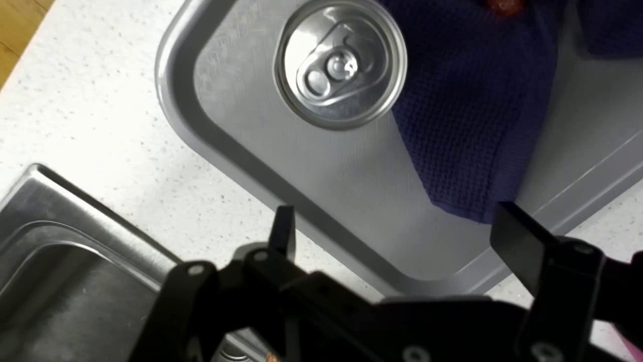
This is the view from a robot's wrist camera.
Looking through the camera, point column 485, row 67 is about 9 in away.
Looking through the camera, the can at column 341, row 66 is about 6 in away.
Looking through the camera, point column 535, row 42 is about 9 in away.
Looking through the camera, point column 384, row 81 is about 6 in away.
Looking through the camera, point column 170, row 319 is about 3 in away.
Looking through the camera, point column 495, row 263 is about 12 in away.
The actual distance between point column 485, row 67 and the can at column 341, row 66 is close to 5 in.
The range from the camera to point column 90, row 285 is 19 in.
